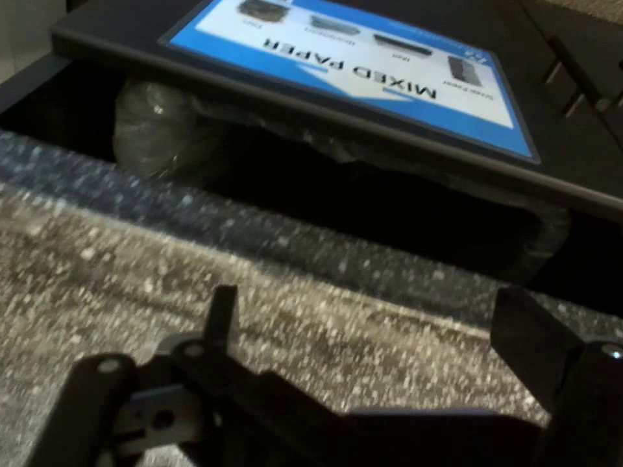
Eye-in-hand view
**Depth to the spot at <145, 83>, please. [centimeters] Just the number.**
35.6

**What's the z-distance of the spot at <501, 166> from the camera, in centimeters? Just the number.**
35.0

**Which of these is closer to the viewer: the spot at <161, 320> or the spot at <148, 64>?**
spot at <161, 320>

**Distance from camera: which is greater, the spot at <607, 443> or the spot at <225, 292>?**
spot at <225, 292>

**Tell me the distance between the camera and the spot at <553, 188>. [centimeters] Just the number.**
35.5

